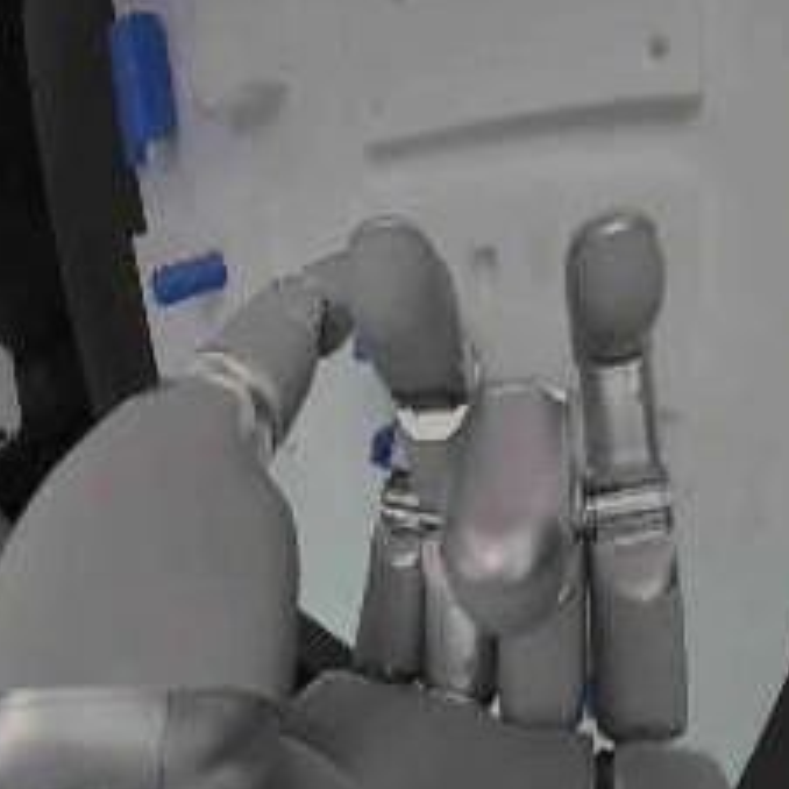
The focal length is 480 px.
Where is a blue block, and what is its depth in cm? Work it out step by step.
Position in the image: (144, 109)
Opposite edges: (135, 16), (148, 144)
Span in the image = √((148 - 135)² + (144 - 16)²) = 129 px
Real span ≈ 6.3 cm
Depth = focal length · real span / span in the image = 480 · 6.3 / 129 = 23.4 cm
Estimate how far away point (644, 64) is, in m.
0.091
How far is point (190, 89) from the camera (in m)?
0.230
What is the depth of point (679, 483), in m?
0.121
